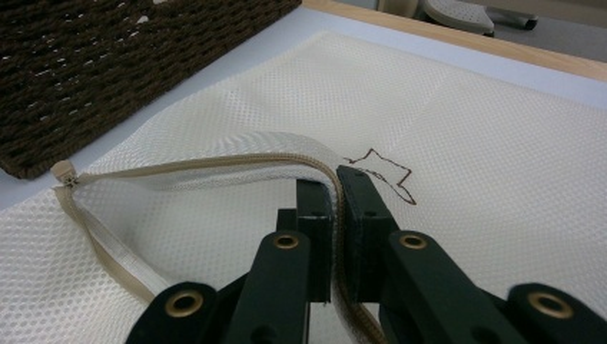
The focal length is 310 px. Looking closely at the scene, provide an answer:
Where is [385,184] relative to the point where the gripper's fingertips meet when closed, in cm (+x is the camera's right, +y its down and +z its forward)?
(4.7, 0.2, 9.7)

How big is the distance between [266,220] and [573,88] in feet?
0.990

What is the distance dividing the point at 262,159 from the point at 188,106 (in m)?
0.144

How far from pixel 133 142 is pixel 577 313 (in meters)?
0.228

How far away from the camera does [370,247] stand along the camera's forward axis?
0.256 feet

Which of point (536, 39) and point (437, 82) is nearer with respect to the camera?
point (437, 82)

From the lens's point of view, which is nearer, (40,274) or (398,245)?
(398,245)

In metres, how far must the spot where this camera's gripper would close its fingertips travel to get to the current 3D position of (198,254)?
0.103

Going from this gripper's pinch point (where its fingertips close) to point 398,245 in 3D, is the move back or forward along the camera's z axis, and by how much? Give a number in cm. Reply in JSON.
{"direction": "back", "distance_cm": 4.3}

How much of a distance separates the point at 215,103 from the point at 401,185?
0.538ft

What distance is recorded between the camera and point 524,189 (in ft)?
0.668

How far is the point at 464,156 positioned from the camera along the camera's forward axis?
22.4 centimetres

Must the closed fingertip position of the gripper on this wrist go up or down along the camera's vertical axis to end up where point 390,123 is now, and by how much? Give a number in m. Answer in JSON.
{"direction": "up", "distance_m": 0.045}

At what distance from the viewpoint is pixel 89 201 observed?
16.5 centimetres

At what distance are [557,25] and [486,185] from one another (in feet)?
6.556

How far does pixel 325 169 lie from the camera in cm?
11.1

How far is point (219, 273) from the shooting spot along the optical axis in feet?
0.556

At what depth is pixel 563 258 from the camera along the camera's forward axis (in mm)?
171

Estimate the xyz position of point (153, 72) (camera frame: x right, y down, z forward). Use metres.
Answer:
(-0.128, -0.085, 0.267)

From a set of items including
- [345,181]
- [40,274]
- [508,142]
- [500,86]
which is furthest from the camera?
[500,86]

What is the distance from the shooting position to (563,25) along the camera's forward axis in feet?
5.266

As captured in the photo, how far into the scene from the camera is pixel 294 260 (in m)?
0.065

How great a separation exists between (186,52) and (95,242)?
0.631 feet

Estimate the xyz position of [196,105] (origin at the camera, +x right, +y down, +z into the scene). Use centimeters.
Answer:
(-8.7, -5.4, 25.4)

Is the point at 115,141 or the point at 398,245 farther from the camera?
the point at 115,141

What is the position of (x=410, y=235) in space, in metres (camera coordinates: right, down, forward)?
(0.025, 0.015, 0.073)

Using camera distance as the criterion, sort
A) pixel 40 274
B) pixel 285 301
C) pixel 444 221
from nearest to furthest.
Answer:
1. pixel 285 301
2. pixel 40 274
3. pixel 444 221
